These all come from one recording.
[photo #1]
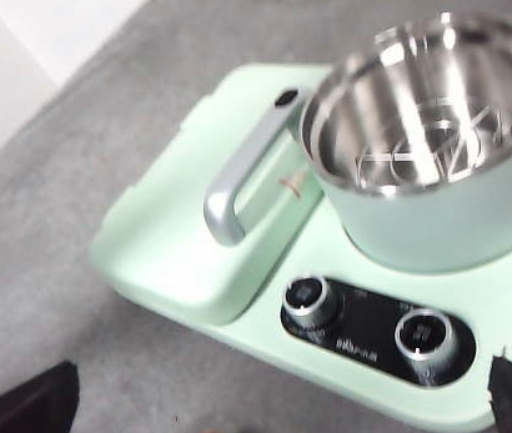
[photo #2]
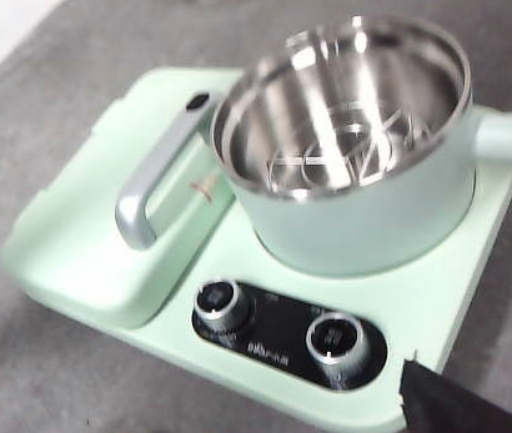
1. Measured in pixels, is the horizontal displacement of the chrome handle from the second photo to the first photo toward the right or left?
Right.
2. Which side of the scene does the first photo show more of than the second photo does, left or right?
Left.
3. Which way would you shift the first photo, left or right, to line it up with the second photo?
Left.
